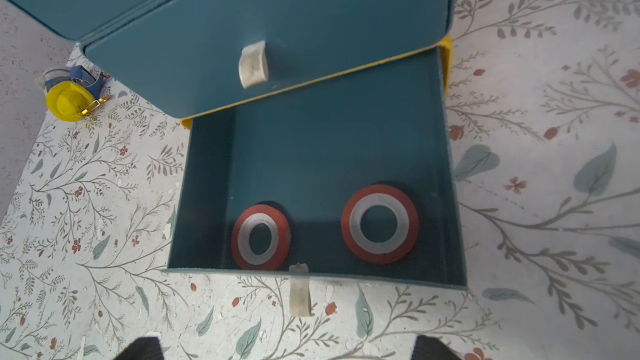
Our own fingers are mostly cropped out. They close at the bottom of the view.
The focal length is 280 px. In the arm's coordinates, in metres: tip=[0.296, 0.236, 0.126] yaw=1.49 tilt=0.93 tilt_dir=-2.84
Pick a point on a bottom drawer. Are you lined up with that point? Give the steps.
Bottom drawer: at (291, 151)
Spot straight below the gripper: (363, 334)
Offset right in the image ≈ -0.052 m
Offset up in the image ≈ 0.142 m
Image right, in the arm's axes = (cos(yaw), sin(yaw)) = (cos(1.49), sin(1.49)) = (0.081, 0.997)
Image up, in the arm's axes = (-sin(yaw), cos(yaw)) = (-0.997, 0.081)
Move = offset right × image right + offset up × image up = -0.052 × (0.081, 0.997) + 0.142 × (-0.997, 0.081) = (-0.146, -0.040) m
New position = tip + move = (0.296, 0.236) + (-0.146, -0.040) = (0.150, 0.196) m
Distance to move = √((-0.146)² + (-0.040)²) = 0.151 m
Lined up (within 0.02 m)? 0.151 ≥ 0.02, so no
